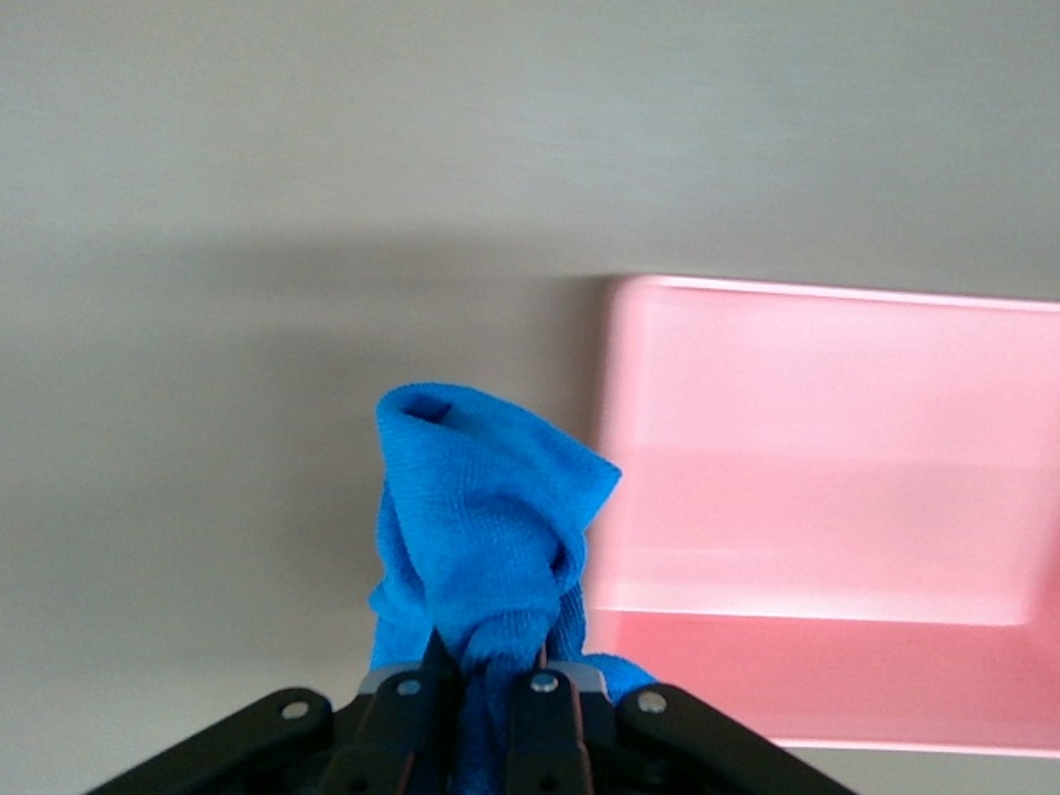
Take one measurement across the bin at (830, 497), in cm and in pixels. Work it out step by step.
True size ~ 24.7 cm
Opposite edges: (819, 743), (847, 291)
Size in the image = sqrt((847 - 819)**2 + (743 - 291)**2) = 453 px
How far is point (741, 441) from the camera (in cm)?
37.9
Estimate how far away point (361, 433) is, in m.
0.368
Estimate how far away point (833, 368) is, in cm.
36.5
